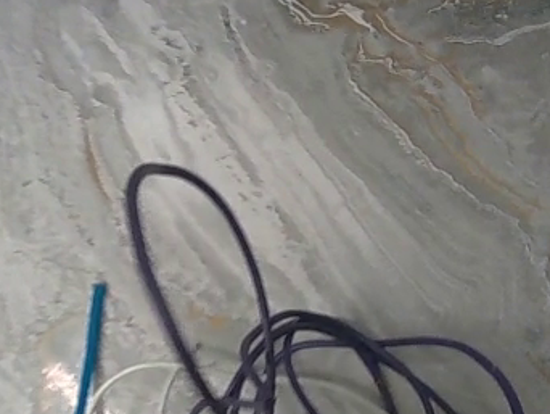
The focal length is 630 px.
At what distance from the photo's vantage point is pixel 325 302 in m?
0.161

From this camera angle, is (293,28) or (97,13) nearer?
(293,28)

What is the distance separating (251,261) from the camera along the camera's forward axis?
169 millimetres

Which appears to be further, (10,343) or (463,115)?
(10,343)

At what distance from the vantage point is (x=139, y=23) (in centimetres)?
19.8

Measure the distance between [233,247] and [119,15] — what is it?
85 mm

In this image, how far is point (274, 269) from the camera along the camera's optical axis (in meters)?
0.167

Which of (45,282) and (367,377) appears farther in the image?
(45,282)

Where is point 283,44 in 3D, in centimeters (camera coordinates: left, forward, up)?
(-0.2, 18.2, 4.5)

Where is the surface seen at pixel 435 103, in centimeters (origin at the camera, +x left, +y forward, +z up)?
(-4.0, 16.6, 2.5)

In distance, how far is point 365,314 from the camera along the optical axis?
15.8 centimetres

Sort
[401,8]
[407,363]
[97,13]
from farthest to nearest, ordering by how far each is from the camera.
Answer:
[97,13] > [401,8] > [407,363]

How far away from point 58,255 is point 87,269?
0.038 ft

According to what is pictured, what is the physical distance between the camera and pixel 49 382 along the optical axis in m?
0.178

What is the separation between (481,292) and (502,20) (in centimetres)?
6.8

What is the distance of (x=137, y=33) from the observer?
0.197 metres

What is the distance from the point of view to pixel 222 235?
0.569ft

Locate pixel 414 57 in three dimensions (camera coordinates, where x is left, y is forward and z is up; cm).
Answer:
(-3.5, 17.0, 3.8)

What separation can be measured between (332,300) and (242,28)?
83mm

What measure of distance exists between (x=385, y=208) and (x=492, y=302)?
0.034 meters

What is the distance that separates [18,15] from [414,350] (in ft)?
0.550

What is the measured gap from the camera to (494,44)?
16.5cm

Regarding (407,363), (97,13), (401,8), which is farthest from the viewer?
(97,13)
